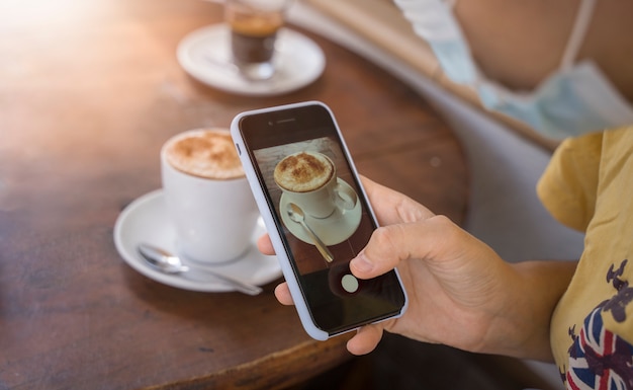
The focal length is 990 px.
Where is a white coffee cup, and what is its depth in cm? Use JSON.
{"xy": [207, 196], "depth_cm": 65.6}
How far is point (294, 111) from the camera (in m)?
0.656
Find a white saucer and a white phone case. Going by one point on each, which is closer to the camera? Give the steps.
White saucer: at (165, 236), depth ≈ 70.3 cm
White phone case: at (271, 221), depth ≈ 61.5 cm
Compare the depths: 61.5 < 70.3
Closer to the camera: white phone case
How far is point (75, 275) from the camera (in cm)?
65.3
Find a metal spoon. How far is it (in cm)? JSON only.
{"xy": [179, 267], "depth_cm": 66.9}
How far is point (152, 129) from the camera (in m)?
0.812
